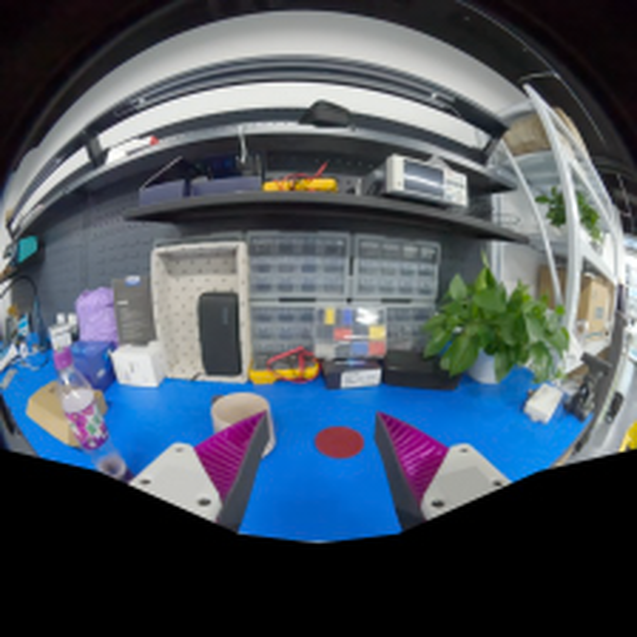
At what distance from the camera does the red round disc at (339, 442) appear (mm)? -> 408 millimetres
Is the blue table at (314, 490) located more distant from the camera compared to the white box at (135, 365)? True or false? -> False
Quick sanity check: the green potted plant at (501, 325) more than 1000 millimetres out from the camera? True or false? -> False
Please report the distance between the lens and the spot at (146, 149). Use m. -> 0.45 metres
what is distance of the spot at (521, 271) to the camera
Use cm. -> 82 centimetres
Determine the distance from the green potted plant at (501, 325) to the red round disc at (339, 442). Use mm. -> 421 millimetres
